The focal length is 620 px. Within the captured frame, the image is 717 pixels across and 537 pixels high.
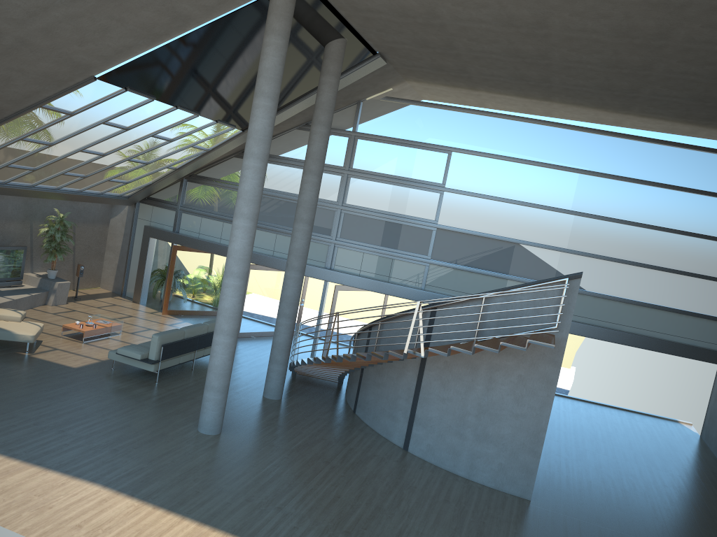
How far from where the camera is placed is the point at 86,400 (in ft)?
33.7

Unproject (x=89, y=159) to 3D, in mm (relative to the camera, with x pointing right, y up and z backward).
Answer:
(-5975, 2438, -13817)

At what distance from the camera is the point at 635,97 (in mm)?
12372

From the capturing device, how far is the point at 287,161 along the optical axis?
16052 mm

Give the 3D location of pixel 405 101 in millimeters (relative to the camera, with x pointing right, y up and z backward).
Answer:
(1127, 4057, -15023)

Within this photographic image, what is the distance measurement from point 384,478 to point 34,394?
5.81m

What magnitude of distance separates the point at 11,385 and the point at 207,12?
22.4 ft

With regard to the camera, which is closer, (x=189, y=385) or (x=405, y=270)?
(x=189, y=385)

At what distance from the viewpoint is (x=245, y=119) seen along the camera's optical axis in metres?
14.2

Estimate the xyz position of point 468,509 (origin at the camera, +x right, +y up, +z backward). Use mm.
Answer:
(1578, -3473, -8939)

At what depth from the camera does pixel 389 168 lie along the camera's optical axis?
601 inches

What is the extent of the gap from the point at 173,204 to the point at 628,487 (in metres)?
13.4

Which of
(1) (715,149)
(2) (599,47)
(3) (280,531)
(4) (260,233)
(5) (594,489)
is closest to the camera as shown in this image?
(3) (280,531)

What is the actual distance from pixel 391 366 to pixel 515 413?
8.02 feet

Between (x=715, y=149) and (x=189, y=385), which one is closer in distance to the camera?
(x=189, y=385)

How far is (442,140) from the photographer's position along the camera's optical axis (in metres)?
14.9

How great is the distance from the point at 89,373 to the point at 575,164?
37.2ft

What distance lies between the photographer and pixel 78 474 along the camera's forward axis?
309 inches

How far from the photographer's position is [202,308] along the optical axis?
59.3 feet

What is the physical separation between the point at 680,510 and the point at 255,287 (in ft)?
35.1

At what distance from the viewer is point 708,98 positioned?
1147cm

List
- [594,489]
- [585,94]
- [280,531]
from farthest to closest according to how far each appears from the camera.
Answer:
[585,94], [594,489], [280,531]

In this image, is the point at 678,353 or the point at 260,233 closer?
the point at 678,353
